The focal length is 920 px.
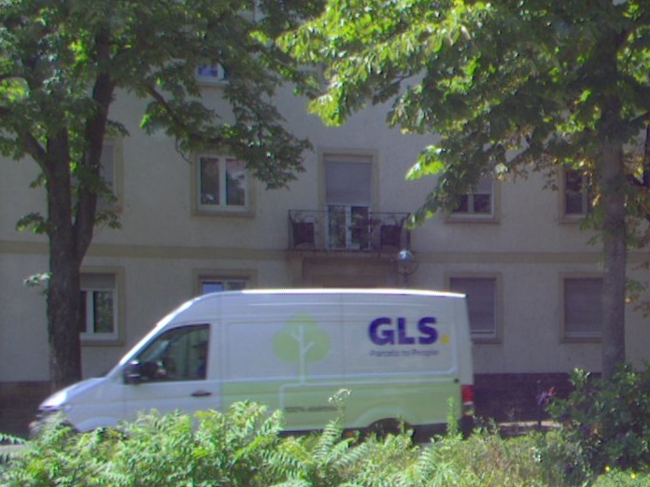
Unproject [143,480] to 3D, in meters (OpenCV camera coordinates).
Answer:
(-1.67, 2.15, 9.00)

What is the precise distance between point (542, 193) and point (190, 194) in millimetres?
8752

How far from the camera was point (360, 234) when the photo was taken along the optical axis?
23176 millimetres

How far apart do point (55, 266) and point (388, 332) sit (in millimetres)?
9125

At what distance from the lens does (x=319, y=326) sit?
1271 centimetres

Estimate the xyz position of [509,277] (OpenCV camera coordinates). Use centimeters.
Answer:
(477, 79, 2372)

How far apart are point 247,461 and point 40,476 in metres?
2.84

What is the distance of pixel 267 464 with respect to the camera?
8.94 meters

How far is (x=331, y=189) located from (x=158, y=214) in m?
4.17

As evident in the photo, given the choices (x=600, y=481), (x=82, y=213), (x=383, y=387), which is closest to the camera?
(x=600, y=481)

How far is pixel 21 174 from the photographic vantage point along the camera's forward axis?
23217 millimetres

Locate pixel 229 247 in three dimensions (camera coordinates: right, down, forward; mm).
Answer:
(-2228, 152, 23763)

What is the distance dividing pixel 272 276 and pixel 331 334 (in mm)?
11195

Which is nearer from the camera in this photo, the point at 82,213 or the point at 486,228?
the point at 82,213

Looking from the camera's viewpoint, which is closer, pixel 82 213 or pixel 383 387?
pixel 383 387

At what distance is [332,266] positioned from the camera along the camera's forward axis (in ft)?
78.3

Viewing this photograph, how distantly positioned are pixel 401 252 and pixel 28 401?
9.10m

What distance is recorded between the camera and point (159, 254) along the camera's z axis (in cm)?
2355

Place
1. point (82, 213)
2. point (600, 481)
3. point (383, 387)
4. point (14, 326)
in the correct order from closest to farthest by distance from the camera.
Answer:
point (600, 481), point (383, 387), point (82, 213), point (14, 326)

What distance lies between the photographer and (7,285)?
22850 millimetres

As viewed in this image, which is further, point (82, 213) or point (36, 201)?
point (36, 201)

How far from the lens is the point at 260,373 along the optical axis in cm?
1262

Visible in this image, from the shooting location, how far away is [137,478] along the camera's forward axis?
9.15m
